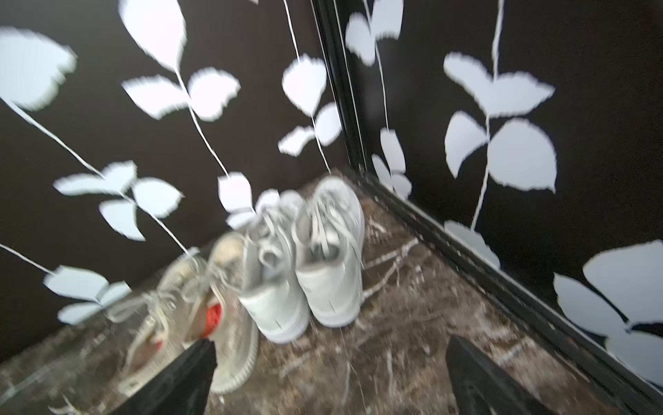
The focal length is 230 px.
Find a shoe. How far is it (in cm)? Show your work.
Location: (328, 227)
Edge pixels: (296, 251), (361, 251)
Size in the image = 361 - 296 = 65 px
Real size ~ 9.0 cm
Distance from the camera = focal length * real size / size in the image = 230 * 9.0 / 65 = 31.8 cm
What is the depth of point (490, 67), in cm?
24.4
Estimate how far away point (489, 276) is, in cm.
35.5
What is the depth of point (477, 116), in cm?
28.2
